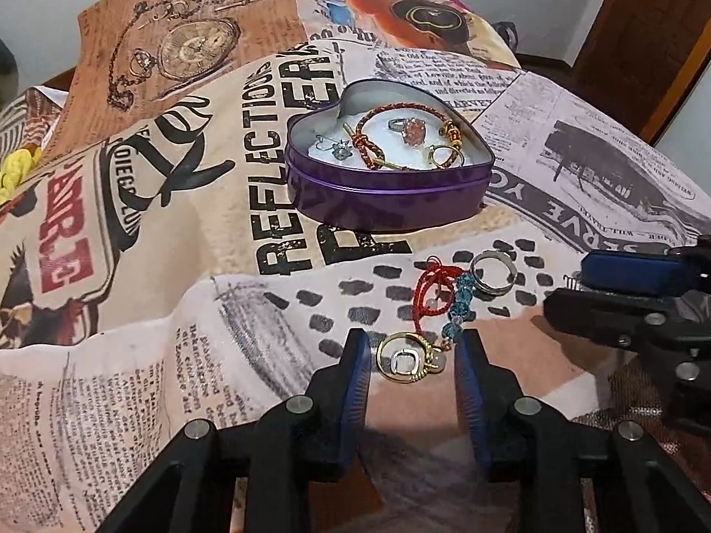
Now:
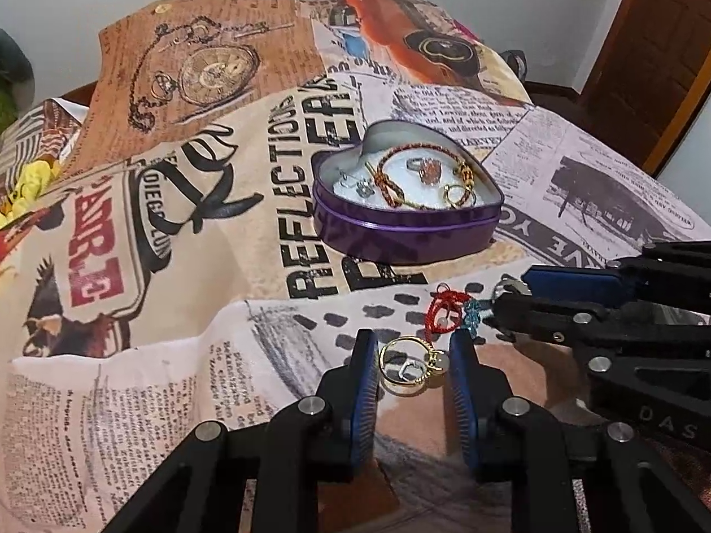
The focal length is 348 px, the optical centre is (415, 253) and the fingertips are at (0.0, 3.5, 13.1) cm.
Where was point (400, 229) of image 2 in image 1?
[380, 192]
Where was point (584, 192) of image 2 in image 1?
[580, 157]
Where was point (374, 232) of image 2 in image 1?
[353, 196]
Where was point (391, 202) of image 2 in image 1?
[370, 164]
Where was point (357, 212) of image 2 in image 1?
[333, 175]
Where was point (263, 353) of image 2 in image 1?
[231, 336]
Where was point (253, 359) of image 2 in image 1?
[222, 344]
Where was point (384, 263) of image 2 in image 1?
[364, 231]
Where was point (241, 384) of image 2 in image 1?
[209, 372]
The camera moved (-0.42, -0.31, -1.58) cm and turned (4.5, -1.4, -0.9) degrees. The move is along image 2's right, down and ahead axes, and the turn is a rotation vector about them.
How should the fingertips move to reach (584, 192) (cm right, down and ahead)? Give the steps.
In image 1: (580, 157)
Lens distortion: too large to triangulate
Depth by eye: about 25.1 cm
Right of the camera: about 13.4 cm
Down from the camera: about -4.8 cm
From the fingertips = (right, down, depth) - fingertips = (13.4, -4.8, 25.1) - (0.0, 3.5, 13.1) = (13.4, -8.3, 12.0) cm
Between the fingers? no
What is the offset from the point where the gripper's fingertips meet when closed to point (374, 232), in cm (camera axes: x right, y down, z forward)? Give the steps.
In image 1: (353, 196)
Lens distortion: too large to triangulate
Depth by eye: about 16.2 cm
Right of the camera = (x - centre x) * depth / focal length = (374 - 415) * 16.2 / 348 = -1.9 cm
Down from the camera = (y - centre y) * depth / focal length = (232 - 253) * 16.2 / 348 = -1.0 cm
From the fingertips = (right, down, depth) - fingertips = (-1.9, -1.0, 16.2) - (0.0, 3.5, 13.1) = (-1.9, -4.5, 3.1) cm
Between the fingers? no
